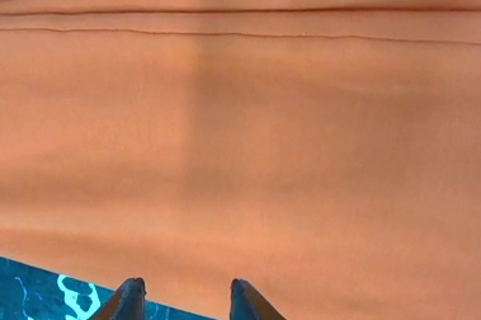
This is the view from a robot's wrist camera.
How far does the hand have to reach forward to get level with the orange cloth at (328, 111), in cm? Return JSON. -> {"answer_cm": 7.6}
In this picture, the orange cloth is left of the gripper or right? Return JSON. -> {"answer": "right"}
